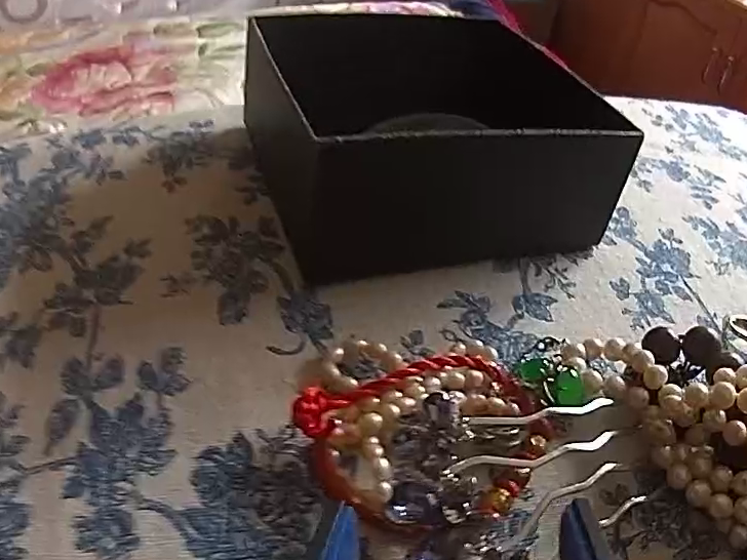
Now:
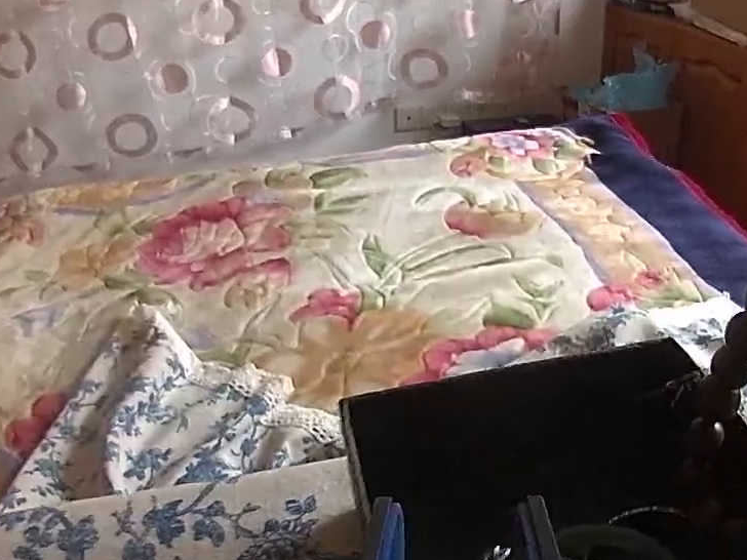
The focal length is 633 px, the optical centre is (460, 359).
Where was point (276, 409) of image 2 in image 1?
hidden
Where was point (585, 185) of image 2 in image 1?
hidden
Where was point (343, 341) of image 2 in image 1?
hidden
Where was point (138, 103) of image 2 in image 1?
out of view
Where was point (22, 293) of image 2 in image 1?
out of view
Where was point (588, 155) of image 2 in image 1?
hidden
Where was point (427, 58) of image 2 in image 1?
out of view
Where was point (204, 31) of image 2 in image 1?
out of view
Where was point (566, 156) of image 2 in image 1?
hidden
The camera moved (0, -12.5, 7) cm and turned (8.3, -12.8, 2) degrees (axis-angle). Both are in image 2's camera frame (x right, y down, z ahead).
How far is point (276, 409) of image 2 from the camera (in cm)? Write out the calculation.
Match in image 1: hidden, so can't triangulate
Estimated depth ≈ 63.0 cm
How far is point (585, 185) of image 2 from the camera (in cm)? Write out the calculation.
Match in image 1: hidden, so can't triangulate
Estimated depth ≈ 116.4 cm
